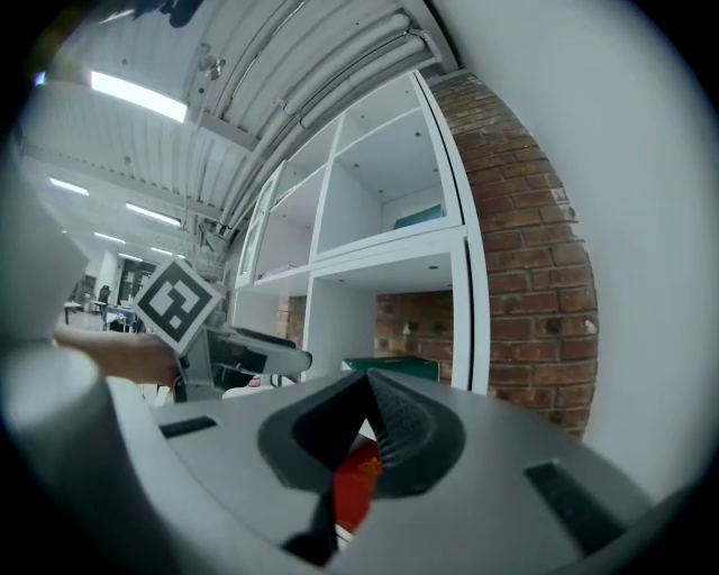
Measure how far pixel (517, 306) and pixel (390, 248) are from each other. Answer in m. No need to be exact.
0.38 m
Pixel (365, 271) further away than pixel (390, 248)?
Yes
Tell me which of pixel (399, 203) and pixel (264, 297) sits nearer to the lens.
Pixel (399, 203)
Determine whether pixel (353, 254) is located at a distance greater than 0.1 m from the camera.
Yes
How far does pixel (498, 336) lie from the point of view of this shot? Answer in m. No need to be exact.
0.35 m
Is pixel (517, 306) in excess of 0.14 m from the lens?
Yes
Estimate the distance that separates pixel (264, 297) and pixel (498, 336). Answer in m. No need to be exact.
1.03 m
I'd like to know the distance between pixel (353, 254) and pixel (399, 203). Answer in m. No need to be exact.
0.37 m
